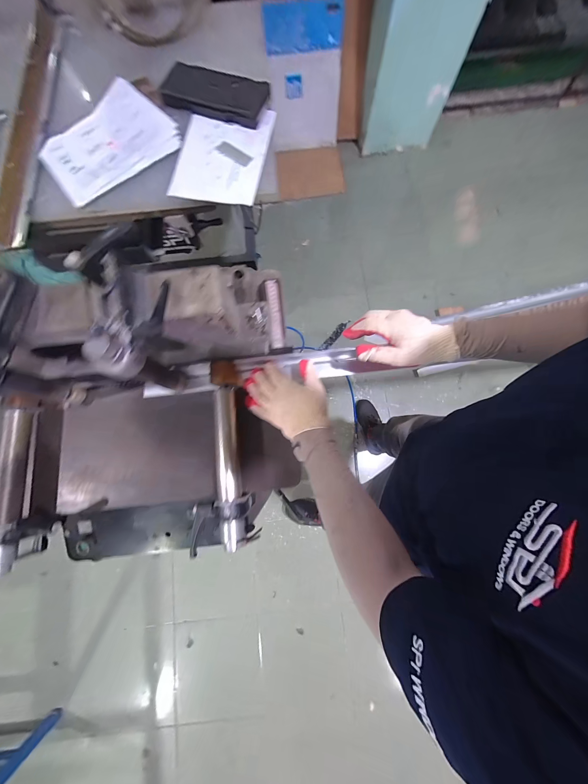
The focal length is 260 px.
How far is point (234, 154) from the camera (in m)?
0.635
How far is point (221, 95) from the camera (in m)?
0.634
